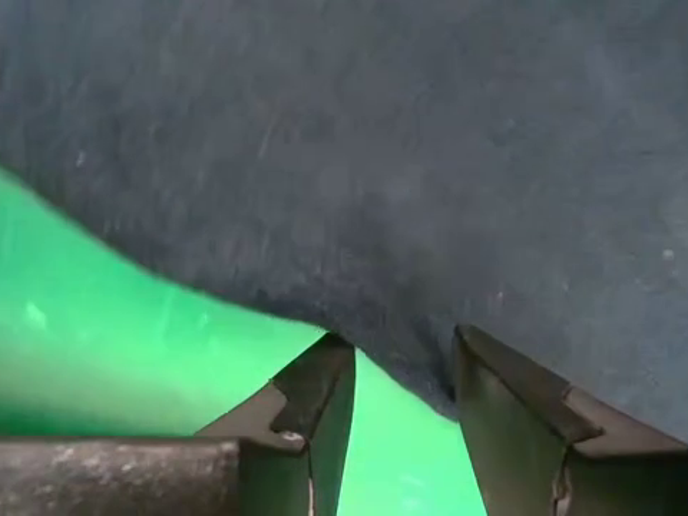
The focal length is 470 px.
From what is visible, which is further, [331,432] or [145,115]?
[145,115]

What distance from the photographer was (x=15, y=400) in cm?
12.3

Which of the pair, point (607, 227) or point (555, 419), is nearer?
point (555, 419)

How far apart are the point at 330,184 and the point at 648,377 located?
125mm

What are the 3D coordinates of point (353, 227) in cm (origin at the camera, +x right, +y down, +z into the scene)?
(0.2, -0.8, 12.1)

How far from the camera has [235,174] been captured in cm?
11.6

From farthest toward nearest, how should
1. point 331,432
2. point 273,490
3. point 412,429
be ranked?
point 412,429 → point 331,432 → point 273,490

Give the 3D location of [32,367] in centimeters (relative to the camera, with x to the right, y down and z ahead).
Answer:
(-8.4, 2.9, 12.4)

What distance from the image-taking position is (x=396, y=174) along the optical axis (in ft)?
0.405

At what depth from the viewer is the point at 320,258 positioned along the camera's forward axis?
120 millimetres

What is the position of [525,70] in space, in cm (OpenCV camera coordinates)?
(5.1, -5.3, 13.1)

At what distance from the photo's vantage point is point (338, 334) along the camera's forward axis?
0.097 m

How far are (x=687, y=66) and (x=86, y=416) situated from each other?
0.689ft

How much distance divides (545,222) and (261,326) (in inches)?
3.56

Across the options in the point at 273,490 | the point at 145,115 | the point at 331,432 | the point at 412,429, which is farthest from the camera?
the point at 412,429

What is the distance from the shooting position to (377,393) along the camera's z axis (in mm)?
153

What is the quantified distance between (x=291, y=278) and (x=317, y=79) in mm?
51

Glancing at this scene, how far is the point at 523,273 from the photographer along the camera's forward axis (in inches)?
5.36

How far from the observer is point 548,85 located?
133 millimetres

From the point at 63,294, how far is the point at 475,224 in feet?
0.373

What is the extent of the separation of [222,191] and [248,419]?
69mm

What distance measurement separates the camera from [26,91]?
0.105m

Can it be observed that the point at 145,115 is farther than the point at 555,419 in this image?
Yes
